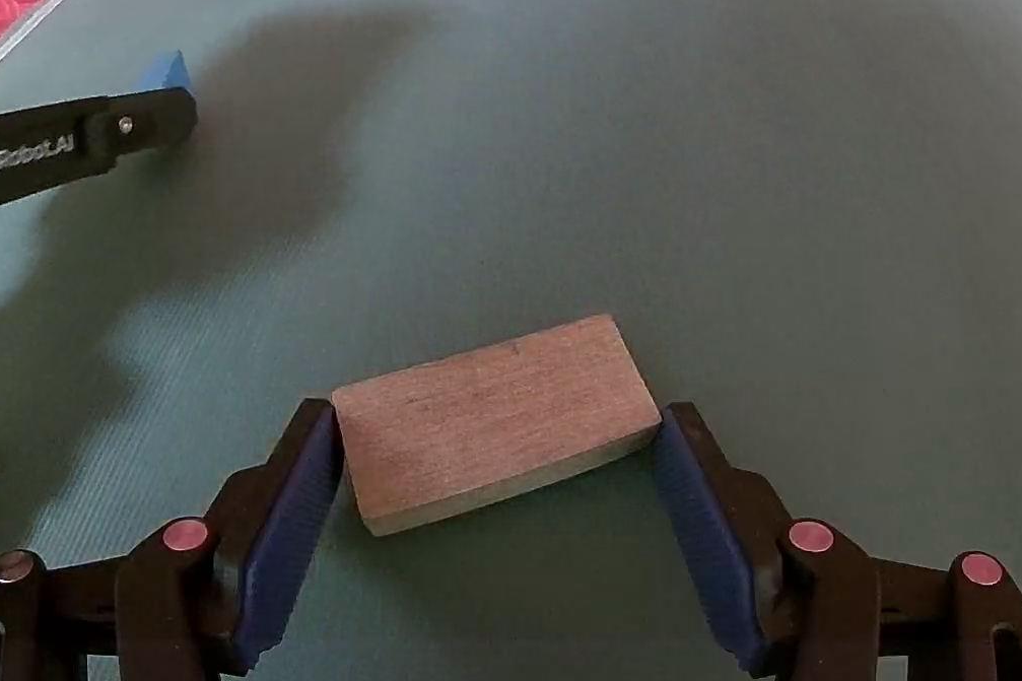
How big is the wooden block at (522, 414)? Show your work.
Physical size ≈ 5.9 cm
Opposite edges: (348, 465), (641, 381)
Size in pixels = sqrt((641 - 348)^2 + (465 - 381)^2) = 305 px
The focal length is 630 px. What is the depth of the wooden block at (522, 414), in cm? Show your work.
Depth = focal length * physical size / size in pixels = 630 * 5.9 / 305 = 12.2 cm
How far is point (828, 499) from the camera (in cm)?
11.3
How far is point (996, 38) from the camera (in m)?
0.224
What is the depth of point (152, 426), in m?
0.142
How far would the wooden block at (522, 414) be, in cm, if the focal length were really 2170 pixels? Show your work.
Depth = focal length * physical size / size in pixels = 2170 * 5.9 / 305 = 42.0 cm
